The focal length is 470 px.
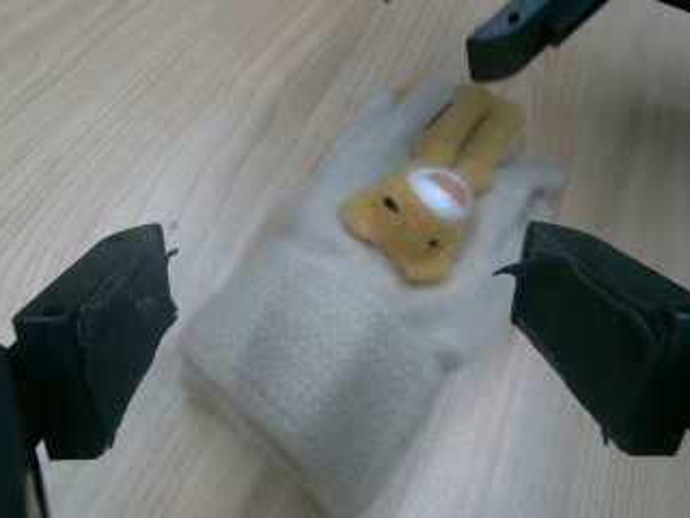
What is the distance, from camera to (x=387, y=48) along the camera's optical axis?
0.28 m

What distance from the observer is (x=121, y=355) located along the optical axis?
0.08m

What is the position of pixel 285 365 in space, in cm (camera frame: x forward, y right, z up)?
(13.1, -1.7, -3.0)

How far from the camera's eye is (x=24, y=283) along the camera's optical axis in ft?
0.55

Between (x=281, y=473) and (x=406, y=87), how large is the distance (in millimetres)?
203

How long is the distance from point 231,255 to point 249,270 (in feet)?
0.15

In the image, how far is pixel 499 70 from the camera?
0.14 m

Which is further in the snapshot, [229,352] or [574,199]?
[574,199]

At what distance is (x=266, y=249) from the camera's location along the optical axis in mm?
157

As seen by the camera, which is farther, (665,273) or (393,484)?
(665,273)

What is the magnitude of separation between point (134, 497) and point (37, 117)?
0.573 ft

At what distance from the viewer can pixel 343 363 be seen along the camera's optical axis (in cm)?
13.4

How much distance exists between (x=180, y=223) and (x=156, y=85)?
8.7 centimetres

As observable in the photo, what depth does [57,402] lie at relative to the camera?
0.216ft

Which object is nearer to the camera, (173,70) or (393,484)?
(393,484)

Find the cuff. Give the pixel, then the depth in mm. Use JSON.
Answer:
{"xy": [328, 357], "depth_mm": 134}

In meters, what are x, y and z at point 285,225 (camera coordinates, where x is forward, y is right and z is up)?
(0.166, -0.021, 0.012)

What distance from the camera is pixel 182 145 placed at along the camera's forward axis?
215 mm
